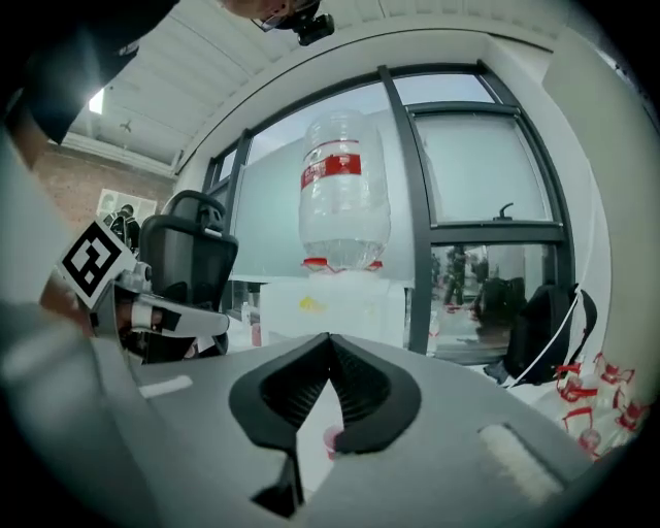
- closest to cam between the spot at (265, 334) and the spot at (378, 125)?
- The spot at (265, 334)
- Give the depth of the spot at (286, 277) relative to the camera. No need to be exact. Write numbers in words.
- One thousand seventy-eight millimetres
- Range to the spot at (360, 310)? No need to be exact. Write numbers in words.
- Two hundred twenty-seven millimetres
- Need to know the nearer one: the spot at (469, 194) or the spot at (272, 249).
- The spot at (469, 194)
